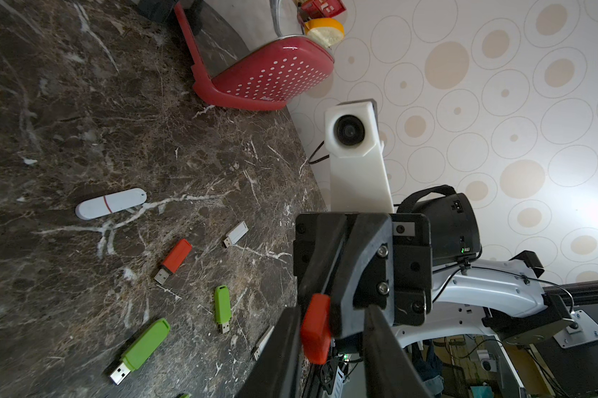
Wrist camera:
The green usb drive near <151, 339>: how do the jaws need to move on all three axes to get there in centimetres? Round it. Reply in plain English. You'd move 18 cm to the left, 15 cm down and 9 cm forward.
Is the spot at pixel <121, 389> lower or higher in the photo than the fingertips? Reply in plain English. In the photo, the spot at pixel <121, 389> appears lower than the fingertips.
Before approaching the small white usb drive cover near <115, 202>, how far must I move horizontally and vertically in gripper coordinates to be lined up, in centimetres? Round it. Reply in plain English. The sideways and vertical offset from the gripper's axis to the small white usb drive cover near <115, 202> is 22 cm to the left and 4 cm down.
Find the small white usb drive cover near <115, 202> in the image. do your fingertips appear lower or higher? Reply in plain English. In the image, the fingertips appear lower than the small white usb drive cover near <115, 202>.
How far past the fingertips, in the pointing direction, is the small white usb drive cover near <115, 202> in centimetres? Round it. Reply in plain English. 15 cm along the approach axis.
